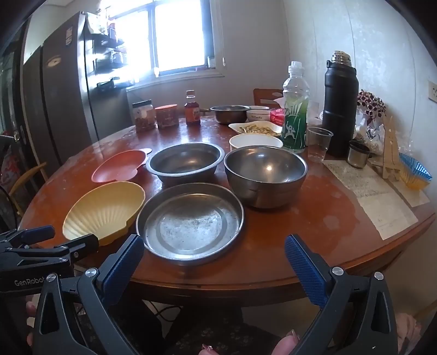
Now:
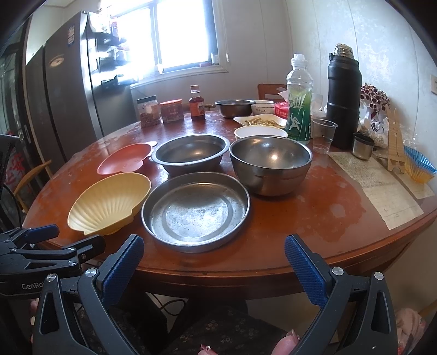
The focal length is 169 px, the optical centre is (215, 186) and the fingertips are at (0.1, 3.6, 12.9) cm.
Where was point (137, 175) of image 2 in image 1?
[132, 184]
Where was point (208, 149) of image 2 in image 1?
[203, 157]
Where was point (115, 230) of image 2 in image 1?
[110, 241]
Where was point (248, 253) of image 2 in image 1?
[242, 266]
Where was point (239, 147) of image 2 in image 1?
[234, 159]
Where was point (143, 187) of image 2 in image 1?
[138, 197]
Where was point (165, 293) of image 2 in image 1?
[161, 302]
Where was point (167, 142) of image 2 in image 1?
[162, 150]
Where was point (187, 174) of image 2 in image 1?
[181, 184]
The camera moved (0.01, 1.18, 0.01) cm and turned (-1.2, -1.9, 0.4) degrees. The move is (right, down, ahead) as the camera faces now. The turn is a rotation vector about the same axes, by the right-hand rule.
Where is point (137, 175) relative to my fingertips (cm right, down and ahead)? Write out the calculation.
Same point in image 1: (132, 184)
Lens distortion: small
With the camera's turn undone = (132, 184) rotated by (1.2, 1.9, -0.4) degrees = (139, 181)
Parallax in y = 181 − 175 = 6 px, too small to triangulate
Depth ≈ 26.7 cm
Right of the camera ≈ -13.4 cm
Down from the camera ≈ -2.0 cm
Offset = (right, down, depth) − fingertips = (-13.4, -2.0, 26.7) − (0.1, 3.6, 12.9) = (-13.5, -5.6, 13.8) cm
Between the fingers? no
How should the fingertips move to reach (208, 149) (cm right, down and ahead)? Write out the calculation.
Same point in image 1: (203, 157)
Lens distortion: small
With the camera's turn undone = (203, 157) rotated by (1.2, 1.9, -0.4) degrees = (208, 153)
Parallax in y = 153 − 149 = 4 px, too small to triangulate
Depth ≈ 34.9 cm
Right of the camera ≈ -1.5 cm
Down from the camera ≈ -7.9 cm
Offset = (right, down, depth) − fingertips = (-1.5, -7.9, 34.9) − (0.1, 3.6, 12.9) = (-1.6, -11.5, 22.0) cm
Between the fingers? no
